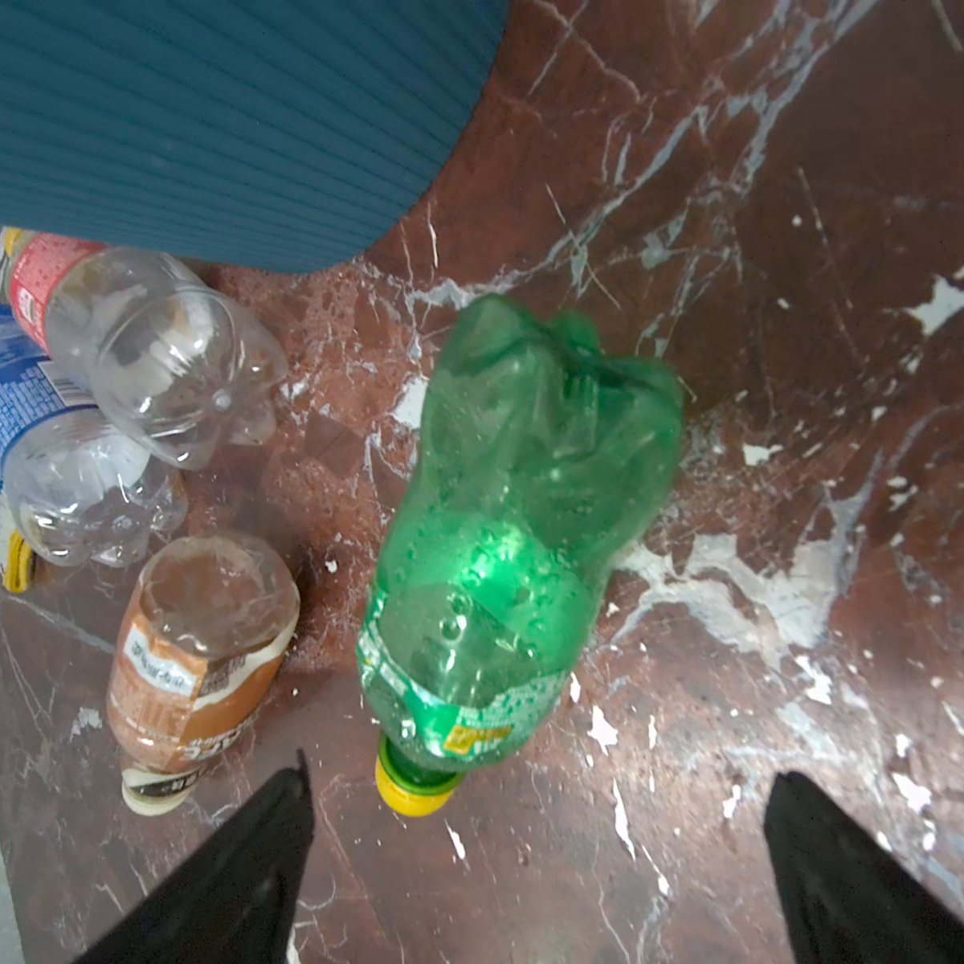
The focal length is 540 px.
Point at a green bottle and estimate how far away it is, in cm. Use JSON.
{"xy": [549, 447], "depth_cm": 10.5}
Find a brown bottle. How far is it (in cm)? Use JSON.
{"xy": [206, 631], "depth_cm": 18.9}
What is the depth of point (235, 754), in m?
0.278
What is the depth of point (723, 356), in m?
0.147
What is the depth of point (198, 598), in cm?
19.5
